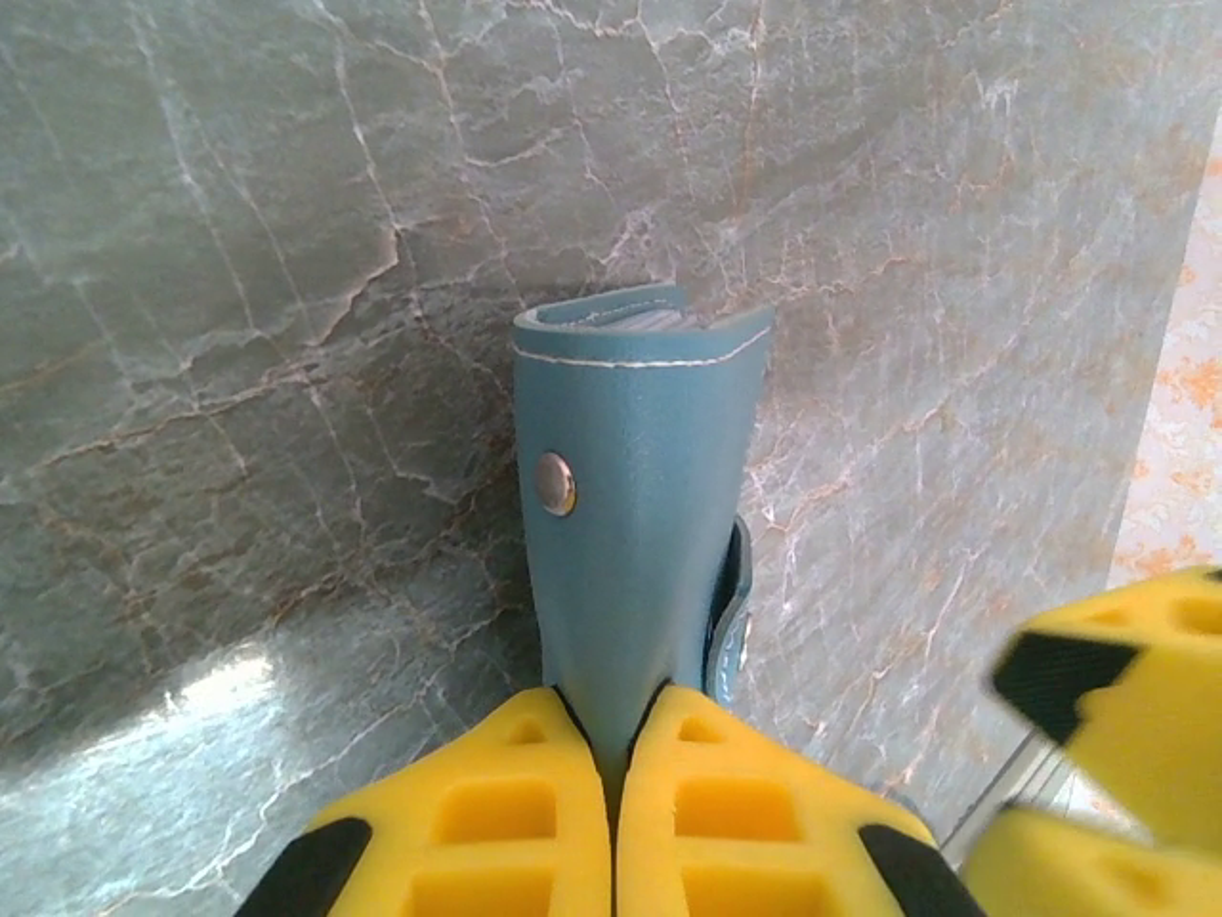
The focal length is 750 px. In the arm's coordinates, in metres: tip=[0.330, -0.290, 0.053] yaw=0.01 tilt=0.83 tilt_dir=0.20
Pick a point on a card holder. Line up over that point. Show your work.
Card holder: at (640, 497)
Going straight down, the gripper lands at: (432, 628)
Gap right in the picture ≈ -0.006 m, ignoring height (the point only appears right of the landing spot because of the viewpoint)
Gap up in the picture ≈ 0.036 m
Picture right, in the arm's axes = (cos(yaw), sin(yaw)) = (cos(0.01), sin(0.01)) = (1.000, 0.010)
Picture up, in the arm's axes = (-sin(yaw), cos(yaw)) = (-0.010, 1.000)
Move = gap right * picture right + gap up * picture up = -0.006 * (1.000, 0.010) + 0.036 * (-0.010, 1.000) = (-0.006, 0.036) m
New position = tip + move = (0.330, -0.290) + (-0.006, 0.036) = (0.324, -0.254) m
Length of the move = sqrt((-0.006)^2 + 0.036^2) = 0.036 m
Lined up to begin with (within 0.02 m)? 0.036 >= 0.02, so no
